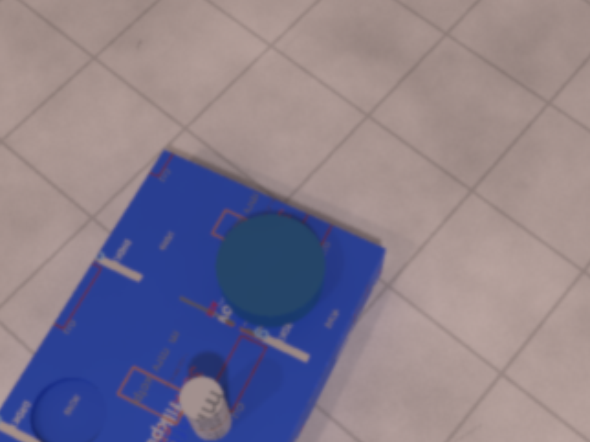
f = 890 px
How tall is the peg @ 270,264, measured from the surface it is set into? 1.2 centimeters
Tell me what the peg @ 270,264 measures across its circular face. 3.6 centimeters
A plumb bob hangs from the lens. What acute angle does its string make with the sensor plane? 65°
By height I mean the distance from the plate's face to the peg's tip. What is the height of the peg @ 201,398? 3.0 centimeters
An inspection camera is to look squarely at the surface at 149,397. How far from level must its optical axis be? 90°
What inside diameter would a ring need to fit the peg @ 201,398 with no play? 1.3 centimeters
